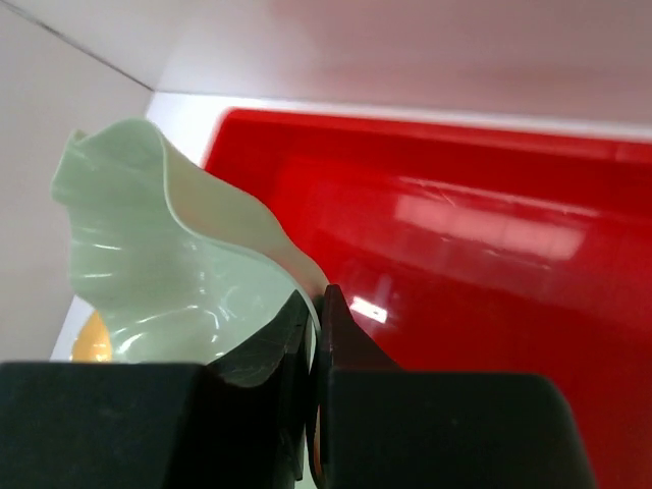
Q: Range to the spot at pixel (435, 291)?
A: 32.5 cm
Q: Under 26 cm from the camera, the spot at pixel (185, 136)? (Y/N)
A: N
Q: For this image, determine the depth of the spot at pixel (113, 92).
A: 66.2 cm
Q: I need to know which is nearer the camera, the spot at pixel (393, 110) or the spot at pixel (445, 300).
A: the spot at pixel (445, 300)
